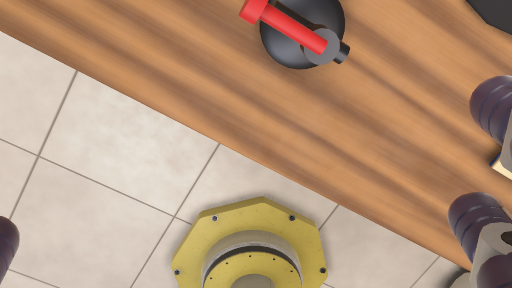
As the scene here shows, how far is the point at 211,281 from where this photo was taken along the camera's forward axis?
4.949 feet

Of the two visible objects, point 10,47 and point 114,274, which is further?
point 114,274

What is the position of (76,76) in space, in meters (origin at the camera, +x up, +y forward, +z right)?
(0.208, 1.345, -0.554)

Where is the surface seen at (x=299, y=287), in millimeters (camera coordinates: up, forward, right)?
(-509, 1546, 154)

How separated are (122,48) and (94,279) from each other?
1378 millimetres

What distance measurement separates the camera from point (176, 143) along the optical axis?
1.46 metres

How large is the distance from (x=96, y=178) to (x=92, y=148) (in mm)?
113

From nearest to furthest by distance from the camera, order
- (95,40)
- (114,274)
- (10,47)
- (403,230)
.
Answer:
(95,40)
(403,230)
(10,47)
(114,274)

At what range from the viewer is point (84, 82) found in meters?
1.35

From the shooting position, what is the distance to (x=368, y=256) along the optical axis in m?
1.71

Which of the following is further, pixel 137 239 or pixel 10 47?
pixel 137 239

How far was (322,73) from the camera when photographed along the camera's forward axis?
0.57 metres

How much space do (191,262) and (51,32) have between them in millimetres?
1229

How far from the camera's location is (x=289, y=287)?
5.063 ft

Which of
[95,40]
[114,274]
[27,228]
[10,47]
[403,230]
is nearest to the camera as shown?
[95,40]

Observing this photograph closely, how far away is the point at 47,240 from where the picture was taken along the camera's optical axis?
1583 millimetres

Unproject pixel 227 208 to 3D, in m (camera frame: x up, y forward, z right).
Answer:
(-0.229, 1.546, -0.101)

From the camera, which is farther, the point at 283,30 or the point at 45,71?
the point at 45,71

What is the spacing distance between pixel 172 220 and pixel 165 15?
1162 mm

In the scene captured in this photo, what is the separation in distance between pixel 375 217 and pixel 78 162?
111.7cm

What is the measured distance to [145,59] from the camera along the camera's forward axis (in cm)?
54.3

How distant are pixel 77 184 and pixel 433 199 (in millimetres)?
1219

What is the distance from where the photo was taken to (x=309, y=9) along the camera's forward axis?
51.0cm
